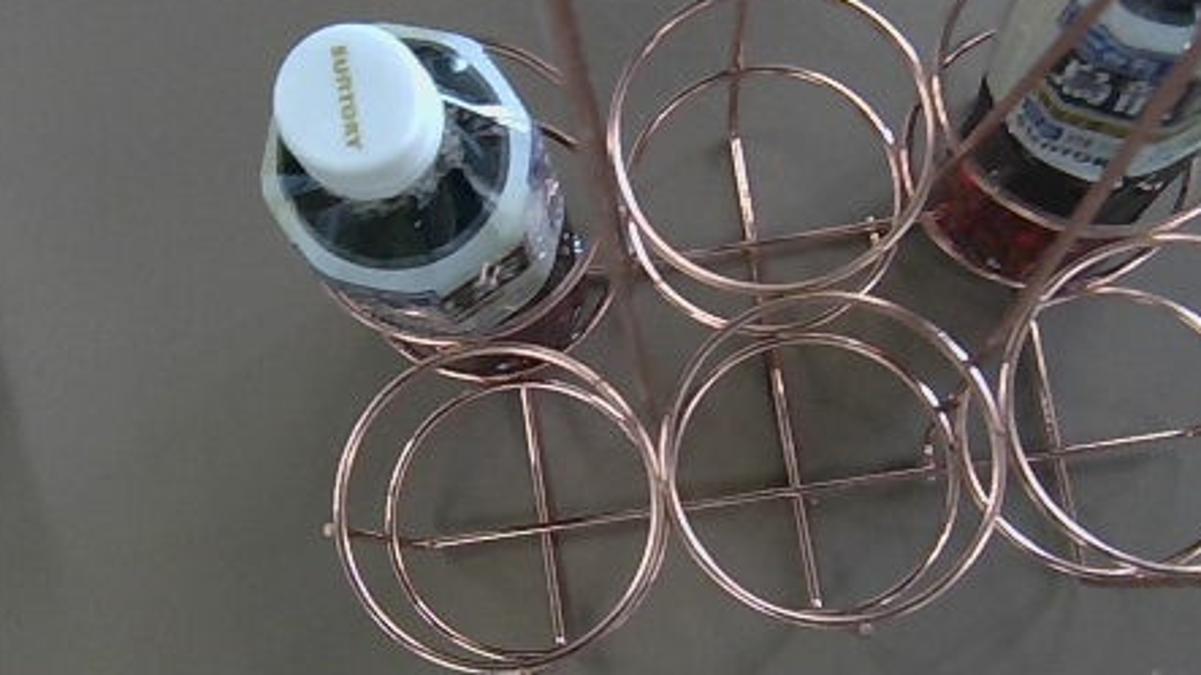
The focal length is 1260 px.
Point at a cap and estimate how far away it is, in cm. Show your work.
Pixel: (359, 109)
Opposite edges: (296, 48), (421, 173)
Size in pixels = √((421 − 296)² + (173 − 48)²) = 177 px
Physical size ≈ 3.1 cm
Distance from the camera = focal length × physical size ÷ size in pixels = 1260 × 3.1 ÷ 177 = 22.1 cm
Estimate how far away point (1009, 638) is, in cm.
40.2
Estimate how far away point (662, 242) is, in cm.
41.1
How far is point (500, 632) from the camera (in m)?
0.417
